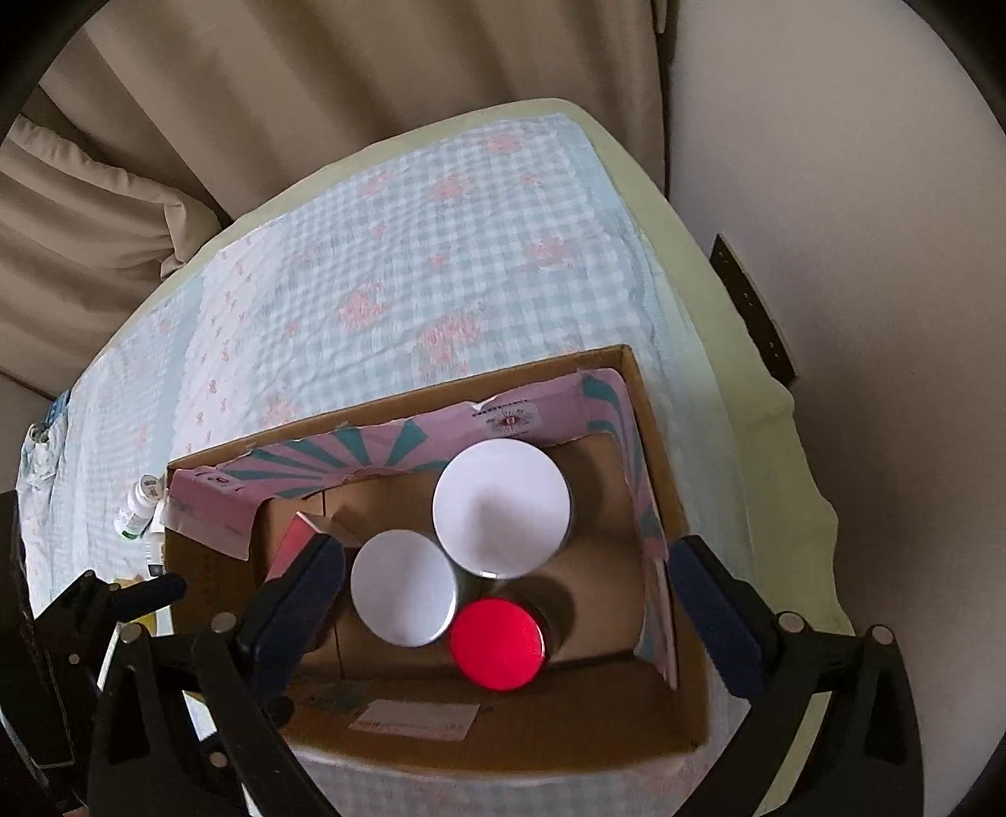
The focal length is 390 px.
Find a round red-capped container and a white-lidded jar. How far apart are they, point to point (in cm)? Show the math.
Round red-capped container: pixel (501, 639), depth ≈ 17.5 cm
White-lidded jar: pixel (501, 498), depth ≈ 18.1 cm
Offset across the image ≈ 7.5 cm
Depth offset = 18.1 − 17.5 = 0.6 cm
Total distance = √(offset across the image² + depth offset²) = √(7.5² + 0.6²) = 7.5 cm
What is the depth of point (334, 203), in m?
0.390
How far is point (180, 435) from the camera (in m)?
0.350
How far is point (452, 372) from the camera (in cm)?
27.1
